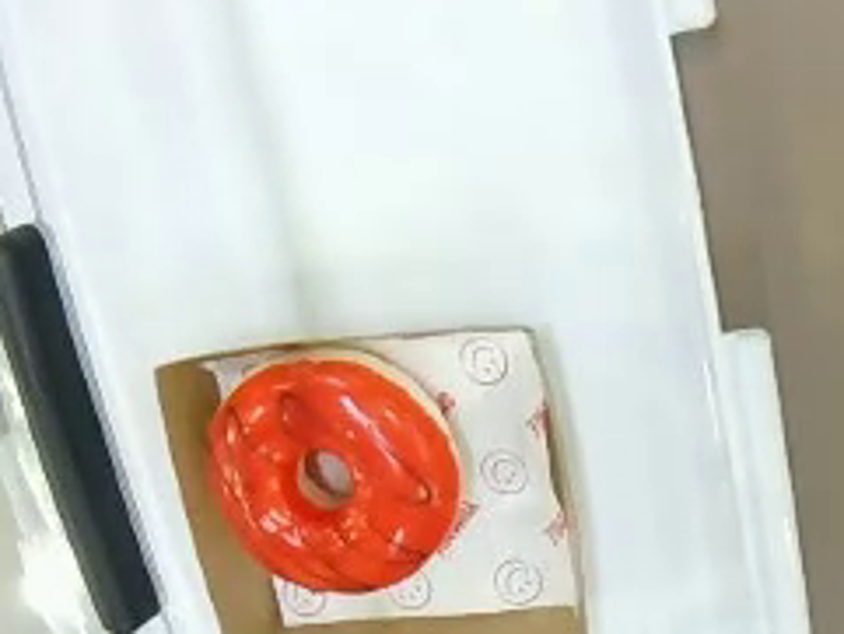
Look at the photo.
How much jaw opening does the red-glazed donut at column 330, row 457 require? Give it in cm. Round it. 8 centimeters or so.
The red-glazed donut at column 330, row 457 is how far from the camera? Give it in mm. Roughly 431 millimeters from the viewpoint.
